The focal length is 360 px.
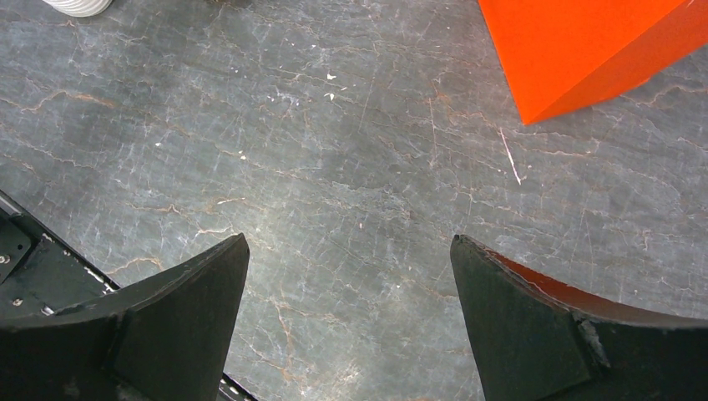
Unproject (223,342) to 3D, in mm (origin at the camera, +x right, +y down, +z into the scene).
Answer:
(-43, 47, 120)

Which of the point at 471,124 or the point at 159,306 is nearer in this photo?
the point at 159,306

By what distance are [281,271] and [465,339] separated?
0.217m

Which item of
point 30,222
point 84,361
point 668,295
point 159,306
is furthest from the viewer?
point 30,222

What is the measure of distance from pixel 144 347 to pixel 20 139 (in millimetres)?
544

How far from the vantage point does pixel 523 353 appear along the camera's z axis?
8.7 centimetres

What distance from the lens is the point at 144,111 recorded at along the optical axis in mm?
447

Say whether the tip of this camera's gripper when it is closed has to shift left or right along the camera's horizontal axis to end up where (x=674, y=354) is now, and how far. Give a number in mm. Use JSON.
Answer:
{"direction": "right", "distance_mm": 45}

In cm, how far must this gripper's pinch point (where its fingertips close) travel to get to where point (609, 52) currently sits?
25.6

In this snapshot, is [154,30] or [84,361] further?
[154,30]

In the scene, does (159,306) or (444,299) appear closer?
(159,306)

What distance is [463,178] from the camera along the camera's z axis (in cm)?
41.3

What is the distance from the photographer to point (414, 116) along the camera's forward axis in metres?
0.425

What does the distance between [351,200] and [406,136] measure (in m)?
0.099

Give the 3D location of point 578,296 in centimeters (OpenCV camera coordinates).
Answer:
(5.2, 2.2, 8.2)

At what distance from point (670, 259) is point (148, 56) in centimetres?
65.9

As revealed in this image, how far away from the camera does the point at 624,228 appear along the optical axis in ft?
1.298

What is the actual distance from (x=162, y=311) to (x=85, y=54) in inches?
20.87

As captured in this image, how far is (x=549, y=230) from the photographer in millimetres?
400

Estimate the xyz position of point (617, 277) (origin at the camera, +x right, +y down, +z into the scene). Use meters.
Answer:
(0.289, 0.083, 0.390)

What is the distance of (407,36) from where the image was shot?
0.438 metres

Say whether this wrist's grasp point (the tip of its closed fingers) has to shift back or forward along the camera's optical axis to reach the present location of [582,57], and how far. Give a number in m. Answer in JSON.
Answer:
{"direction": "forward", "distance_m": 0.142}

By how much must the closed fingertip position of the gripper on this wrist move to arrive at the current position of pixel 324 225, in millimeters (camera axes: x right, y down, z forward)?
(-30, 11, 267)

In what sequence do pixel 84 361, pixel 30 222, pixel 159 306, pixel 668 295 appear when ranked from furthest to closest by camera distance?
pixel 30 222 > pixel 668 295 > pixel 159 306 > pixel 84 361

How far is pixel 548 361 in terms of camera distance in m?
0.076

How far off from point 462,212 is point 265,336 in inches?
10.33

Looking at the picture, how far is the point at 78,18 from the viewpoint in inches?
18.47
